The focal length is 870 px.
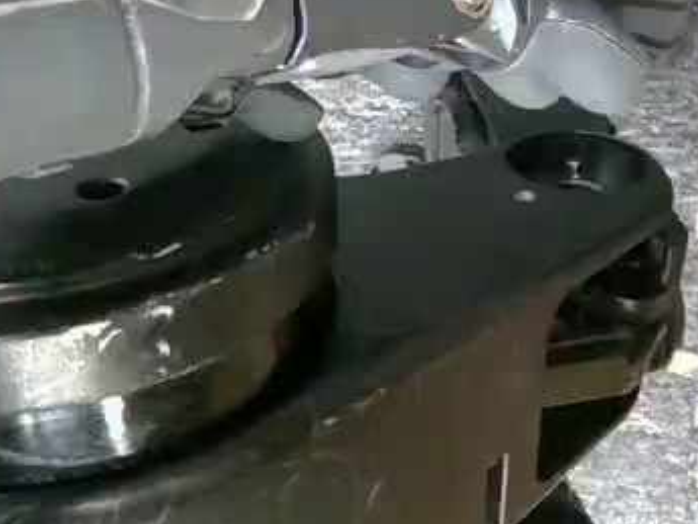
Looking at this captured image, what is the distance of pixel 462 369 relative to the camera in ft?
0.730

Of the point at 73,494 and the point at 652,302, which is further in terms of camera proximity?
the point at 652,302

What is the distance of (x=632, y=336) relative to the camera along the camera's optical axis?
0.276m

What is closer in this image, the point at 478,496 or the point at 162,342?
the point at 162,342

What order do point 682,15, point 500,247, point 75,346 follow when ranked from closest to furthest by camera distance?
point 75,346
point 500,247
point 682,15

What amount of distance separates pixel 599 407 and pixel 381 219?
10.4 cm

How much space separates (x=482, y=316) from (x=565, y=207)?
66 mm

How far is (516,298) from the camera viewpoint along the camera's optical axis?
232 mm

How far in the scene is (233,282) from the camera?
0.167 metres

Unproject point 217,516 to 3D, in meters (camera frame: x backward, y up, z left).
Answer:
(-0.181, -0.053, 0.027)

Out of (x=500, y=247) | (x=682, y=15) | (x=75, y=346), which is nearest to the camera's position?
(x=75, y=346)

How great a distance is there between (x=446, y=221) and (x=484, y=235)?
0.013 metres

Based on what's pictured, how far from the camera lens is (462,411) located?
0.230 metres

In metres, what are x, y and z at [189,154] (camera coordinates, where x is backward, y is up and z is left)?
(-0.187, 0.022, 0.032)

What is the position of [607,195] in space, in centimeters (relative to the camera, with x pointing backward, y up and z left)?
(-28.1, 2.2, -8.5)

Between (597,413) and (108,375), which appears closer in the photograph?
(108,375)

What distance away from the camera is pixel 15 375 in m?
0.154

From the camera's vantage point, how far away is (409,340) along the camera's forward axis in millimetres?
212

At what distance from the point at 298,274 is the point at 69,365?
1.94 inches

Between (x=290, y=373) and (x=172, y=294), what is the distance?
44mm

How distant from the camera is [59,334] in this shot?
0.501 ft

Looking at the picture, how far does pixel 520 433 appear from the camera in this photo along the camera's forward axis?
25.7 centimetres

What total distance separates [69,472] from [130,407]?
0.060 ft
